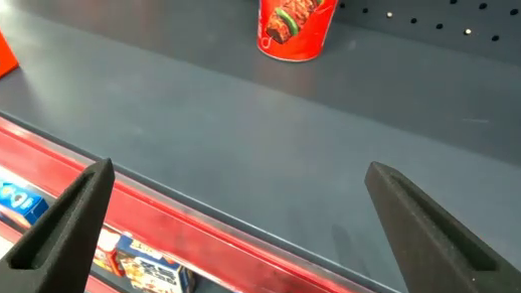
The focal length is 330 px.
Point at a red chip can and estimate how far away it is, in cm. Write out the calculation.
Pixel: (295, 20)
Edges: (257, 30), (326, 30)
Size in pixels = 326 - 257 = 69 px
Physical size: about 6.6 cm
Distance = focal length * physical size / size in pixels = 330 * 6.6 / 69 = 31.6 cm
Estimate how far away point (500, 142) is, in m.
0.277
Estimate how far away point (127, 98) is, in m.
0.298
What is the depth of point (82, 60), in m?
0.330
